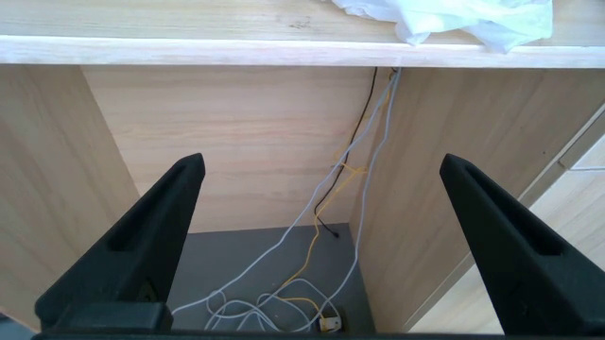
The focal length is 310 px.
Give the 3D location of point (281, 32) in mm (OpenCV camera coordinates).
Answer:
(-12, -103, 221)

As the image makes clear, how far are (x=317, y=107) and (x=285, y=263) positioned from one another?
573 millimetres

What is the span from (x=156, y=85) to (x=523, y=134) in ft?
2.364

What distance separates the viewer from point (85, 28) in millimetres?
212

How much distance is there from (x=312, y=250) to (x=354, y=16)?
980 millimetres

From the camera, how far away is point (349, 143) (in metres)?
0.920

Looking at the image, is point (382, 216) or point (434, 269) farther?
point (382, 216)

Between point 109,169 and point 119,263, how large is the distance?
0.827m

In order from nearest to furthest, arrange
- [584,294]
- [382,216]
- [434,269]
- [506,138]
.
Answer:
1. [584,294]
2. [506,138]
3. [434,269]
4. [382,216]

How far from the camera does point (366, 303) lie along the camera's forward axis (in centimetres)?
104.2

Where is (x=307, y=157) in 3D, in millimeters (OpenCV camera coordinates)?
(28, -62, 947)

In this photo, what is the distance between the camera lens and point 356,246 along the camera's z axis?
44.34 inches

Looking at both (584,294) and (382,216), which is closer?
(584,294)

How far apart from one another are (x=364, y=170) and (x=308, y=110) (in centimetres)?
29.6

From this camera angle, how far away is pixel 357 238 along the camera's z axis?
1.110 metres

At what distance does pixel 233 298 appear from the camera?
102.4 cm

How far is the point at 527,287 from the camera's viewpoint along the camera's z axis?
0.083 meters

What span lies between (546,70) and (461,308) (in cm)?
52.1

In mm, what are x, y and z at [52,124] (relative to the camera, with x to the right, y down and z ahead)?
(-458, -101, 585)

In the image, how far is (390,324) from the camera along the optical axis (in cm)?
88.5

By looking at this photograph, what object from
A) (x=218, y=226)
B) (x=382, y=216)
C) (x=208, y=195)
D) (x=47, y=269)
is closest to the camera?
(x=47, y=269)

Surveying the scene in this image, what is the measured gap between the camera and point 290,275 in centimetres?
108.2
